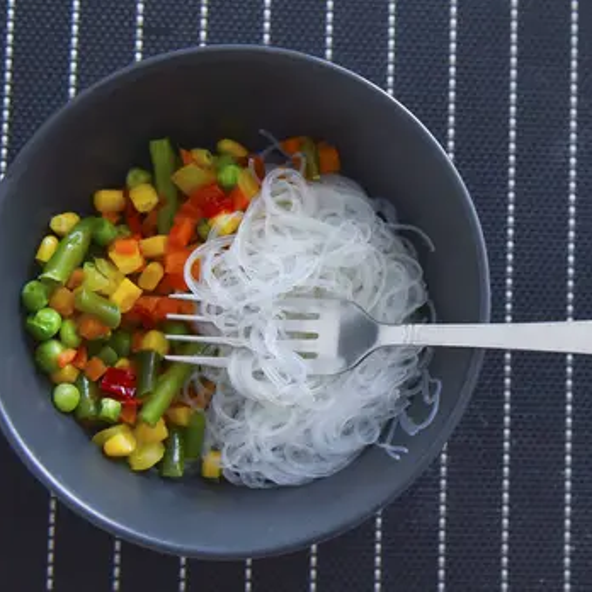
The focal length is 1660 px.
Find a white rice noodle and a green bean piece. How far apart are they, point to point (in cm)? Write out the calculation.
White rice noodle: pixel (269, 368), depth ≈ 52.7 cm
Green bean piece: pixel (164, 181), depth ≈ 54.7 cm
Difference across the image ≈ 7.0 cm
Depth difference = 54.7 − 52.7 = 2.0 cm
Distance = √(difference across the image² + depth difference²) = √(7.0² + 2.0²) = 7.3 cm
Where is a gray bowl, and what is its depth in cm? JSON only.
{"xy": [206, 118], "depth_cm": 54.5}
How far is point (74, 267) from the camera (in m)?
0.534
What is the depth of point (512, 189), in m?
0.578
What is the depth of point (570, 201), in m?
0.580
